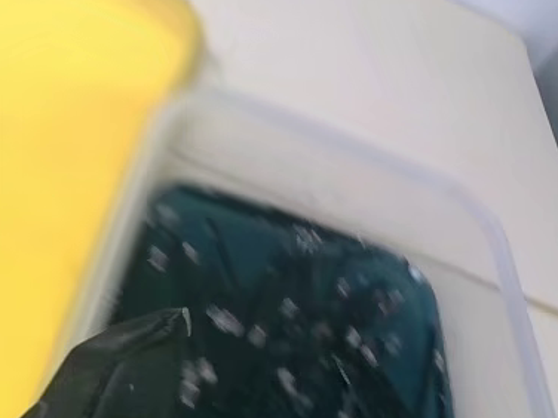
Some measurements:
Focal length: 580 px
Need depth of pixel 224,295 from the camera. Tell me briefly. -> Around 21.1 cm.
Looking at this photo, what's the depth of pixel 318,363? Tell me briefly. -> The depth is 20.8 cm.
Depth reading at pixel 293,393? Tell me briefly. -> I'd say 19.6 cm.
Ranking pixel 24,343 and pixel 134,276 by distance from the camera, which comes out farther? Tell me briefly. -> The more distant is pixel 134,276.
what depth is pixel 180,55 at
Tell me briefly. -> The camera is 30.2 cm from pixel 180,55.
